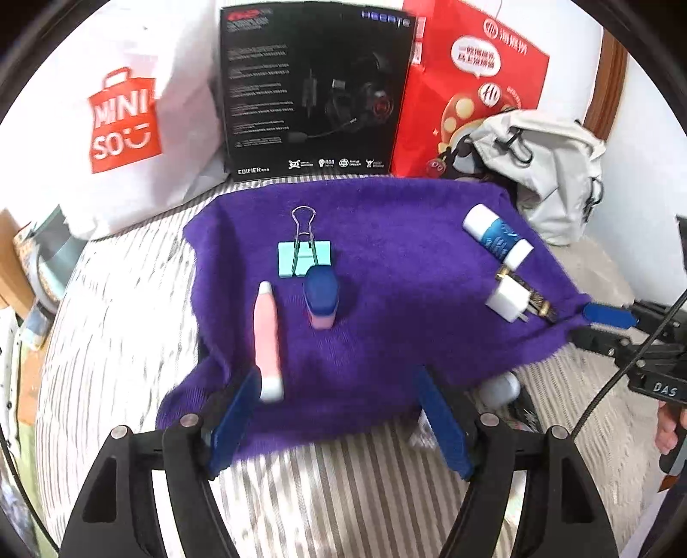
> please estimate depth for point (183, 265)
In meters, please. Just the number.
0.217
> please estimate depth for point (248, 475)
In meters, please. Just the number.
0.125
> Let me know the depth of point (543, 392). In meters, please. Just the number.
0.163
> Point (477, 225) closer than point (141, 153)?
no
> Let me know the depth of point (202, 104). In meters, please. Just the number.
0.190
